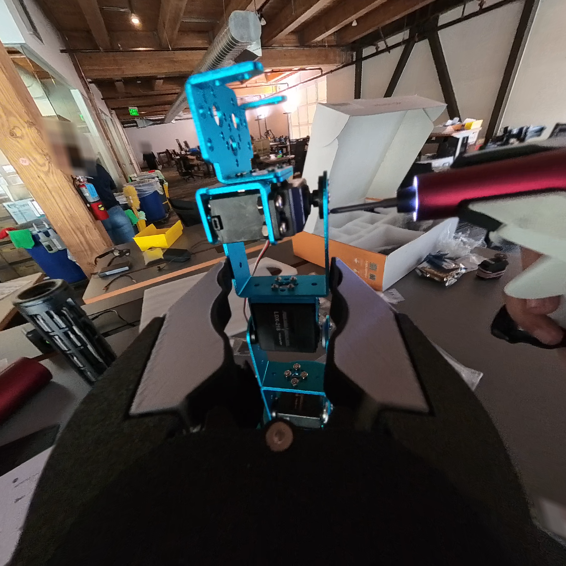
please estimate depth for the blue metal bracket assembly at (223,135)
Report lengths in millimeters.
Estimated at 93 millimeters.

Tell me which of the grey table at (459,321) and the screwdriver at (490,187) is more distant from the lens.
That's the grey table.

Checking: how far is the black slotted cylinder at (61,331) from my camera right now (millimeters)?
It's 321 millimeters away.

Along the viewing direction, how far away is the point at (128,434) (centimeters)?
Looks like 5.5 centimeters.

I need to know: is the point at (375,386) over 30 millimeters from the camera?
yes

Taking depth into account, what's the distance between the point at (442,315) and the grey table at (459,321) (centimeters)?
About 2.6 centimeters apart.

